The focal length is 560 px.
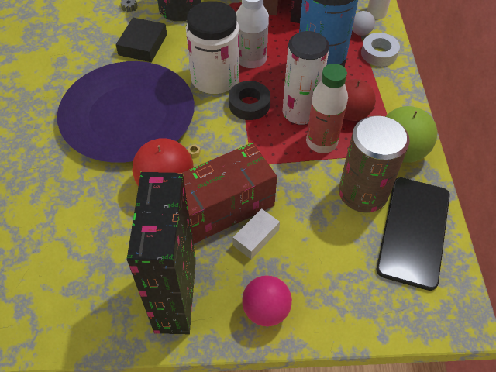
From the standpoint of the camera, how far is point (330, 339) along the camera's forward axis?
0.63 meters

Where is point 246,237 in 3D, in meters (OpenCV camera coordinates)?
(-0.001, 0.063, 0.681)

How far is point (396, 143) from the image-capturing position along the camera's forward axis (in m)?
0.64

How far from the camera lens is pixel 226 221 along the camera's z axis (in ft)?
2.29

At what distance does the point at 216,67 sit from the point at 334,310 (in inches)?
14.78

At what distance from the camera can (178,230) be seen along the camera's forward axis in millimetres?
513

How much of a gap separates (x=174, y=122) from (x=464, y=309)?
45.5cm

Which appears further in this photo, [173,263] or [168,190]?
[168,190]

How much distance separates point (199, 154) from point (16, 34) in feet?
1.32

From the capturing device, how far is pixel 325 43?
714 millimetres

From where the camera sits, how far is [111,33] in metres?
0.92

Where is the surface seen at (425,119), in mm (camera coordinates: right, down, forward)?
(232, -87, 728)

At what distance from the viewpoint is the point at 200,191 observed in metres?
0.66

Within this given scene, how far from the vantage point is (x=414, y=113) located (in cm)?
73.1

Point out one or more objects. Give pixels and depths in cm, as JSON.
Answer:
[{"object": "gear", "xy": [129, 5], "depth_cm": 94.6}, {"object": "box", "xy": [163, 252], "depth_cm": 48.5}]

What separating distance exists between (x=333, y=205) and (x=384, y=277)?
0.12 meters

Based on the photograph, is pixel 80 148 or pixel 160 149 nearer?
pixel 160 149

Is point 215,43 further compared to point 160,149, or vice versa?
point 215,43
